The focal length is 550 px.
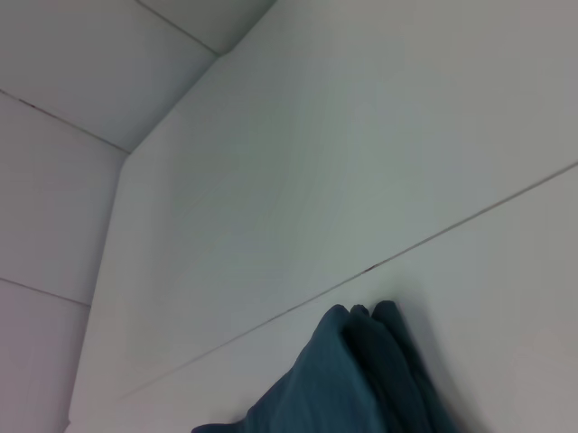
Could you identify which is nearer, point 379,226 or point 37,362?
point 379,226

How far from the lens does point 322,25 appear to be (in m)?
0.76

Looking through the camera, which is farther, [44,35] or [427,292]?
[44,35]

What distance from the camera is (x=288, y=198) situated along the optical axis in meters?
0.66

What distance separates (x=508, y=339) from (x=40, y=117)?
1.09 m

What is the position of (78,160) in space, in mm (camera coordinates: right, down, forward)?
(-469, -127, 1193)

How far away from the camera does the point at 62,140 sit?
1.19 meters

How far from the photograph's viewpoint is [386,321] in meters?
0.45

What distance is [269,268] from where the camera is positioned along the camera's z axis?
0.63 metres

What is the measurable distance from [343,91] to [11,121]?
0.79 m

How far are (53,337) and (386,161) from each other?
29.93 inches

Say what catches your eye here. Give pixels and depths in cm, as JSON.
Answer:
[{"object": "tabletop", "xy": [361, 162], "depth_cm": 56.7}]

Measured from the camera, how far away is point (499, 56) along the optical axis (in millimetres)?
474

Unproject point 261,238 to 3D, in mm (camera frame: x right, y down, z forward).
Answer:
(-41, 24, 667)

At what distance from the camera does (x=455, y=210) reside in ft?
1.46

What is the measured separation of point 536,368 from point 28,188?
102.4cm

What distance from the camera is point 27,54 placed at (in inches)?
41.39
